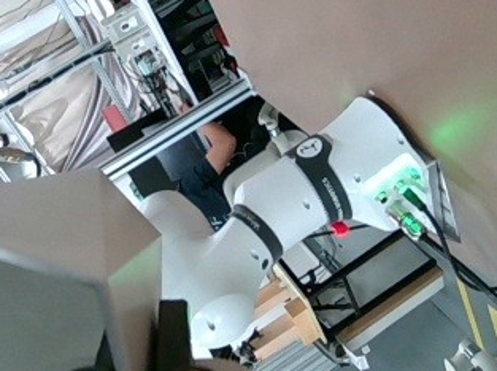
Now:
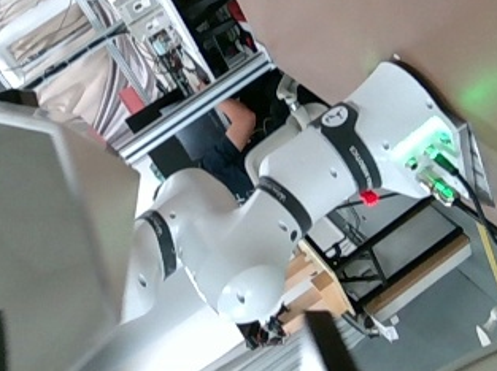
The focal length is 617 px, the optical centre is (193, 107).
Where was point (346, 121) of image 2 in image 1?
[320, 153]
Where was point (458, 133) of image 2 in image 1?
[427, 170]
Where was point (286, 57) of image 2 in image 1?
[267, 86]
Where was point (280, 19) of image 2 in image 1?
[262, 48]
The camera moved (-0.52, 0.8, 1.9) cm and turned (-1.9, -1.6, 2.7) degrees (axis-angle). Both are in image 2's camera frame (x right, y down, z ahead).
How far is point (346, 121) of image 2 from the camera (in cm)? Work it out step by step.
In image 1: (320, 153)
Lens distortion: small
Corrected for the turn = (320, 153) rotated by (1.9, 1.6, -2.7) degrees = (339, 126)
Parallax in x = 339 - 346 = -7 px, too small to triangulate
Estimated depth ≈ 84.4 cm
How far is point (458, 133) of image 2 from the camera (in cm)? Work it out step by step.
In image 1: (427, 170)
Lens distortion: small
Corrected for the turn = (427, 170) rotated by (1.9, 1.6, -2.7) degrees = (449, 138)
Parallax in x = 449 - 458 = -9 px, too small to triangulate
Estimated depth ≈ 79.2 cm
